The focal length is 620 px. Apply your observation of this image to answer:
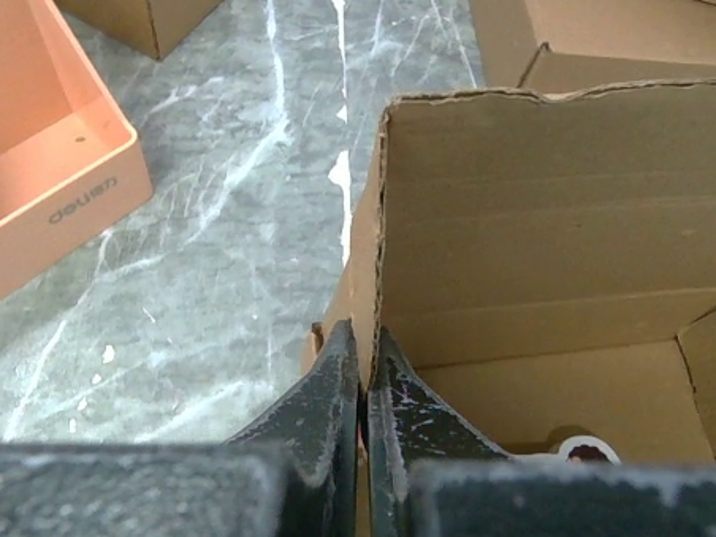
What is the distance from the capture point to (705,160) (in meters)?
0.143

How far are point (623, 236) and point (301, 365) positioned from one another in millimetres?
140

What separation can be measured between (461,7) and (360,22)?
66 millimetres

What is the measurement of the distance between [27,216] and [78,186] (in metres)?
0.022

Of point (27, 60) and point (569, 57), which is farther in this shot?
point (569, 57)

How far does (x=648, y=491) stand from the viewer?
0.032 meters

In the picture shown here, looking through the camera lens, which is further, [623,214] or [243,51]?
[243,51]

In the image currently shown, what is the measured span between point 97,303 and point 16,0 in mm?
121

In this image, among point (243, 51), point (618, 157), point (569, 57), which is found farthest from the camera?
point (243, 51)

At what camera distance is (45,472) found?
33 mm

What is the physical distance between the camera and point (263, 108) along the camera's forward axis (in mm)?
320

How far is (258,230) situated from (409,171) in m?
0.165

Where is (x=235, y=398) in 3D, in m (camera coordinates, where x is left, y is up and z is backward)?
(0.050, -0.053, -0.254)

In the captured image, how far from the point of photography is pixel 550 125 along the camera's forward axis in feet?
0.406

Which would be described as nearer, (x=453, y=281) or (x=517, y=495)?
(x=517, y=495)

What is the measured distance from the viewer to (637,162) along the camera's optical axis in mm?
140

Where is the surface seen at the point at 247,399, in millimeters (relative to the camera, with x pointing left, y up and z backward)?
(45, -54, -254)

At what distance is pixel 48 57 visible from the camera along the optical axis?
10.53 inches

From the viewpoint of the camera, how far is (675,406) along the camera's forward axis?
10.31 inches

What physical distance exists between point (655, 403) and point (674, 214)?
127 mm

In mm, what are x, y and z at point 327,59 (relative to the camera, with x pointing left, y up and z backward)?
(17, 114, -340)

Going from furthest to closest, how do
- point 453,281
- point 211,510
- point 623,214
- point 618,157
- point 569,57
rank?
point 569,57
point 453,281
point 623,214
point 618,157
point 211,510

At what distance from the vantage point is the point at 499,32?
1.075 feet
